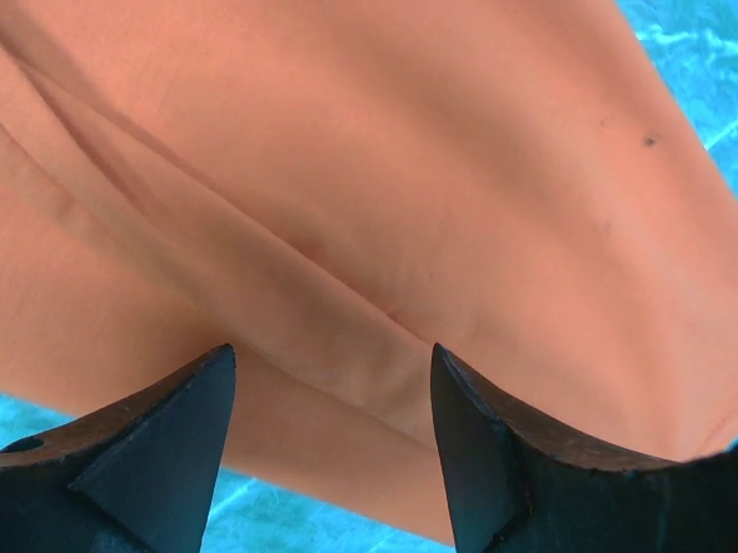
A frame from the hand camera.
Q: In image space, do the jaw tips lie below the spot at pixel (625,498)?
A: No.
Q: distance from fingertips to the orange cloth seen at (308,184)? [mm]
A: ~52 millimetres.
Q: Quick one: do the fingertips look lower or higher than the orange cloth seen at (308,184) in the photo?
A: Lower.
